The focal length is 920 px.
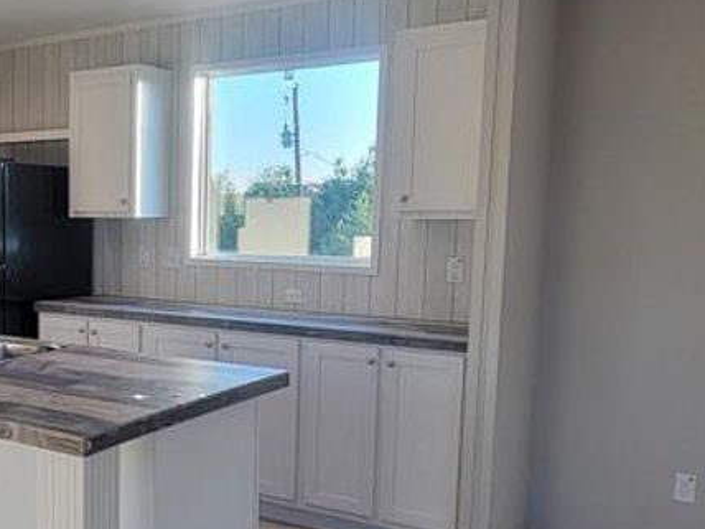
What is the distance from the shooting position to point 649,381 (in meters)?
4.05

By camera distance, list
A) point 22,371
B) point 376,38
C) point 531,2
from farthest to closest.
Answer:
1. point 376,38
2. point 531,2
3. point 22,371

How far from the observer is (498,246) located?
363 centimetres

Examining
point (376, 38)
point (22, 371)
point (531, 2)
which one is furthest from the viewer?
point (376, 38)

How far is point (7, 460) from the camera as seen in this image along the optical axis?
101 inches

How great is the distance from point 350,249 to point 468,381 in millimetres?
1093

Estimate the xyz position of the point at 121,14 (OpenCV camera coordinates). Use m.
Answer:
(-1.17, -1.27, 4.64)

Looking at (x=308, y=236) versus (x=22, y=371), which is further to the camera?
(x=308, y=236)

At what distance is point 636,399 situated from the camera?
4075 mm

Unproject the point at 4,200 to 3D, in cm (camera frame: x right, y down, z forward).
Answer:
(-180, -36, 461)

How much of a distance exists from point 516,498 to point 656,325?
2.79 feet

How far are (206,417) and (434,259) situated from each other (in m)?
1.97

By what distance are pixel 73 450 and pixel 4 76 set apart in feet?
13.1

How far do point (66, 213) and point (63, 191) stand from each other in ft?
0.40

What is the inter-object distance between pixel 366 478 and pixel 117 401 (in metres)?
1.91

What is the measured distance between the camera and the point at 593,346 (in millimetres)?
4129

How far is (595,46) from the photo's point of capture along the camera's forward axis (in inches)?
160

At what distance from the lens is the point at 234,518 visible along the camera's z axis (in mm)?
2776

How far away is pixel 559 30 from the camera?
13.4 ft

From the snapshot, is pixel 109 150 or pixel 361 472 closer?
pixel 361 472

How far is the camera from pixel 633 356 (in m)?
4.07

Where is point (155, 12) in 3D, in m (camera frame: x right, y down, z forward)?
(-0.99, -1.27, 4.64)
